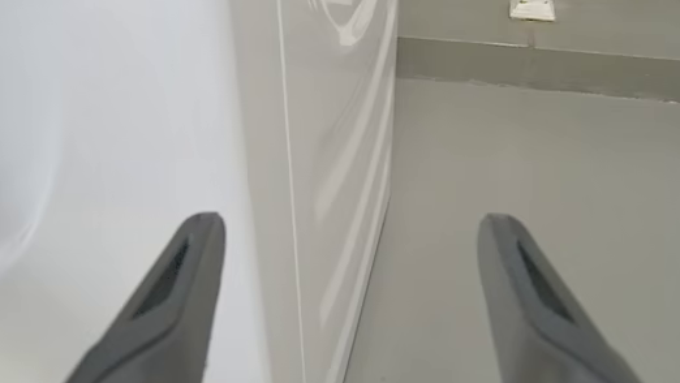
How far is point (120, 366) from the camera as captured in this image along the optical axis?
0.248 ft

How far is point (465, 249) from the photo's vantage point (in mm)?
753

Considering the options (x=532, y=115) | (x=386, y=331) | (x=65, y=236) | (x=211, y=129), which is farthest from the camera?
(x=532, y=115)

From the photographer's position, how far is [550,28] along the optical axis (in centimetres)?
108.9

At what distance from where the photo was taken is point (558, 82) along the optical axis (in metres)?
1.048

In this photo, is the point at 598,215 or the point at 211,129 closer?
the point at 211,129

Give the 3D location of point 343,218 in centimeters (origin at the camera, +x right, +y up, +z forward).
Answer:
(0.2, -2.0, 47.0)

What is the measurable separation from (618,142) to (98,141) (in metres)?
0.853

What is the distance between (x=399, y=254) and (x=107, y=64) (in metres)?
0.553

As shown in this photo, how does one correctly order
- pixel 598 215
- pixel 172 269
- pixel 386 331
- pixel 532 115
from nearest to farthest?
1. pixel 172 269
2. pixel 386 331
3. pixel 598 215
4. pixel 532 115

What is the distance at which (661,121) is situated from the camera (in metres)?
0.980

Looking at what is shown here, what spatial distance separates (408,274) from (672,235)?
33.0 centimetres

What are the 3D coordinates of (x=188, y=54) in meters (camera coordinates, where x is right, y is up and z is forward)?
(-0.052, 0.047, 0.218)

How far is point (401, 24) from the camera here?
1101 mm

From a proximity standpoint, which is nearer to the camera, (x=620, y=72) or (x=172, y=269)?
(x=172, y=269)

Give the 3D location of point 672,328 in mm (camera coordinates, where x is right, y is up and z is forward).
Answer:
(340, -141, 652)

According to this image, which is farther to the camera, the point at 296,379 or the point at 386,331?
the point at 386,331

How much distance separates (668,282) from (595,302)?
0.096 metres

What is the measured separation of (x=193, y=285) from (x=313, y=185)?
26.6 cm

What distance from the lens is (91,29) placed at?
0.719ft

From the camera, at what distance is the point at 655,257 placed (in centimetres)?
73.9

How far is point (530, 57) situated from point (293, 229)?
2.702ft

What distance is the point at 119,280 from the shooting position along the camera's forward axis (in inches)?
11.80
